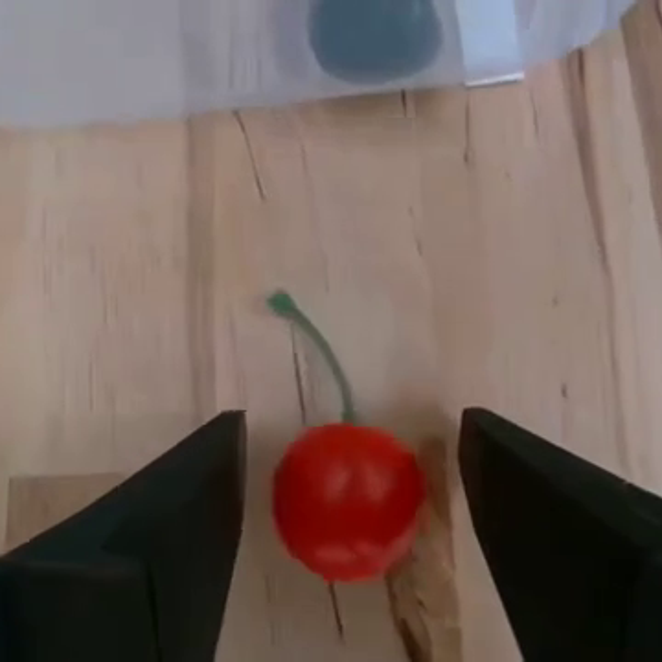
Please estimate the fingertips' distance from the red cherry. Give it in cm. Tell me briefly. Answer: 1.1 cm.
